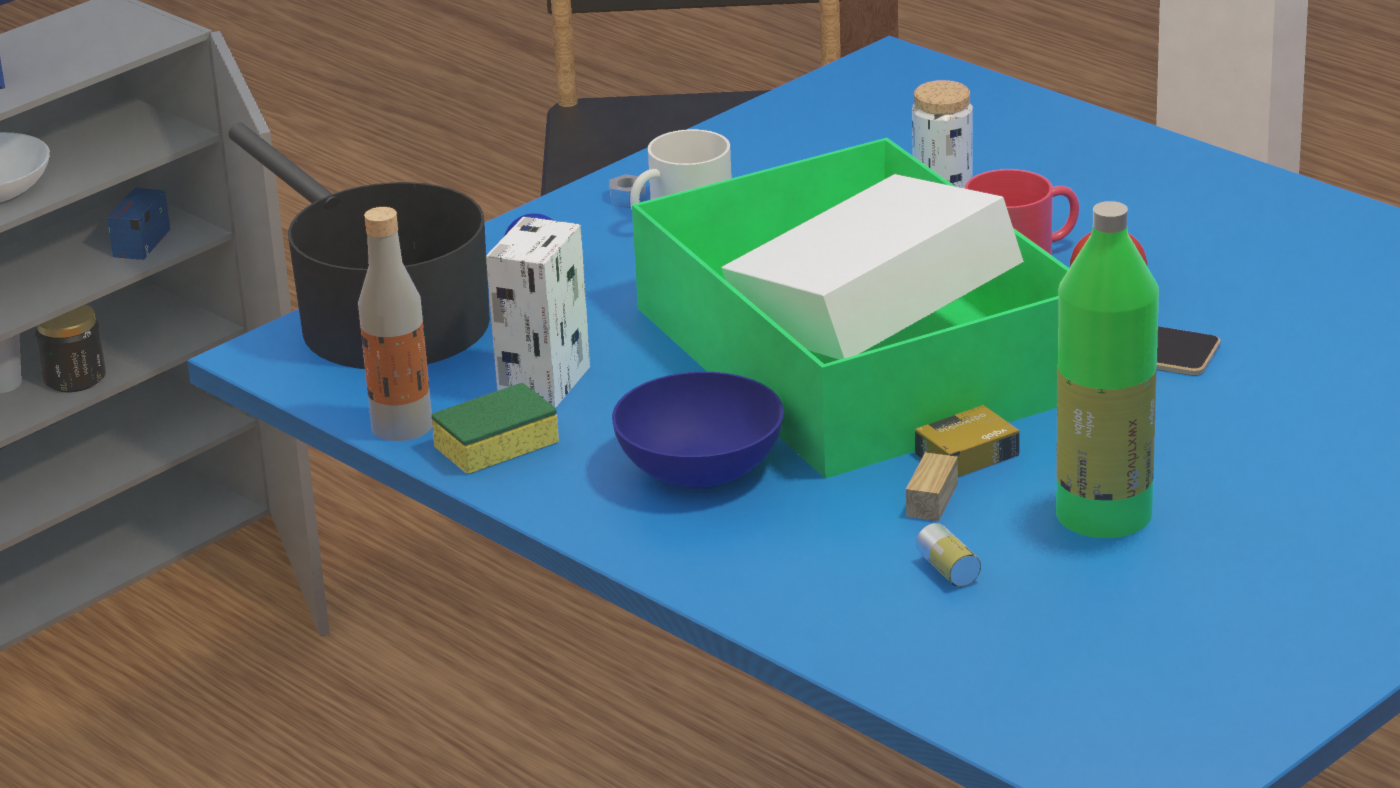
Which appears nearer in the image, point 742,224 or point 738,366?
point 738,366

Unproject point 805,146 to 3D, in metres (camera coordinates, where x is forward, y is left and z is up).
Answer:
(3.718, -0.120, 0.281)

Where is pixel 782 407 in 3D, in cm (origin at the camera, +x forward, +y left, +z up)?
(308.2, -7.8, -1.3)

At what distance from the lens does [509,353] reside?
10.516 feet

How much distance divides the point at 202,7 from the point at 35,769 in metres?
2.483

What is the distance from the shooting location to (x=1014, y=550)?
9.698 feet

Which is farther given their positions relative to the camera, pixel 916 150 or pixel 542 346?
pixel 916 150

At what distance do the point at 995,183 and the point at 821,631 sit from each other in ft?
2.471

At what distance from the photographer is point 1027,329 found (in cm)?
311.6

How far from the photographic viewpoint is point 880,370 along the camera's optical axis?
3.054m

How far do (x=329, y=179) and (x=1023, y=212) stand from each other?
2439 mm

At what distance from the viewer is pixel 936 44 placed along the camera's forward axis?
5981mm

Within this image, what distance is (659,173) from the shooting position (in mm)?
3505

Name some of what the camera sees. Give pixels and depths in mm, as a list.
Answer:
- battery (948, 555): 2899 mm
- nut (624, 190): 3592 mm

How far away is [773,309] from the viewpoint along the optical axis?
3185mm

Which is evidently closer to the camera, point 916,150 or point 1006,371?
point 1006,371

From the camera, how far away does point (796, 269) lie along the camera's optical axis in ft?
10.386

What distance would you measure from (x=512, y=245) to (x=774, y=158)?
23.46 inches
